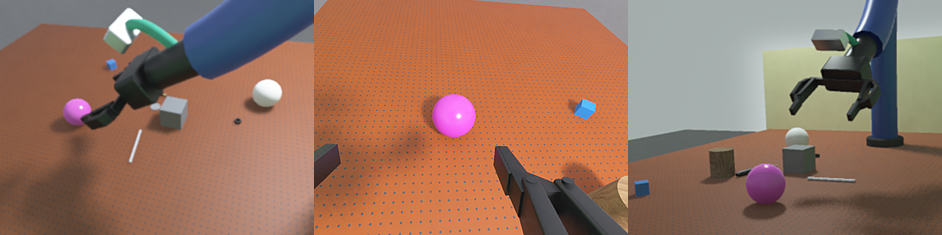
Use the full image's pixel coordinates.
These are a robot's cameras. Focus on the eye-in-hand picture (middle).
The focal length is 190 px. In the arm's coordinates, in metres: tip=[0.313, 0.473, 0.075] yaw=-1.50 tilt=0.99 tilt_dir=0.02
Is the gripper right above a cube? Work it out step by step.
Cube: at (584, 109)
Spot straight below the gripper: (422, 204)
Gap right in the picture ≈ 0.240 m
Gap up in the picture ≈ 0.145 m
Picture right, in the arm's axes = (cos(yaw), sin(yaw)) = (cos(-1.50), sin(-1.50)) = (0.071, -0.997)
Picture up, in the arm's axes = (-sin(yaw), cos(yaw)) = (0.997, 0.071)
Move = gap right * picture right + gap up * picture up = 0.240 * (0.071, -0.997) + 0.145 * (0.997, 0.071) = (0.162, -0.229) m
Goal = tip + move = (0.313, 0.473) + (0.162, -0.229) = (0.475, 0.244) m
Length of the move = sqrt(0.162^2 + (-0.229)^2) = 0.281 m
Lined up (within 0.02 m)? 0.281 >= 0.02, so no
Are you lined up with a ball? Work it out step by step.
Ball: at (453, 115)
Spot straight below the gripper: (422, 204)
Gap right in the picture ≈ 0.028 m
Gap up in the picture ≈ 0.087 m
Picture right, in the arm's axes = (cos(yaw), sin(yaw)) = (cos(-1.50), sin(-1.50)) = (0.071, -0.997)
Picture up, in the arm's axes = (-sin(yaw), cos(yaw)) = (0.997, 0.071)
Move = gap right * picture right + gap up * picture up = 0.028 * (0.071, -0.997) + 0.087 * (0.997, 0.071) = (0.089, -0.022) m
Goal = tip + move = (0.313, 0.473) + (0.089, -0.022) = (0.402, 0.451) m
Length of the move = sqrt(0.089^2 + (-0.022)^2) = 0.092 m
Lined up (within 0.02 m)? 0.092 >= 0.02, so no
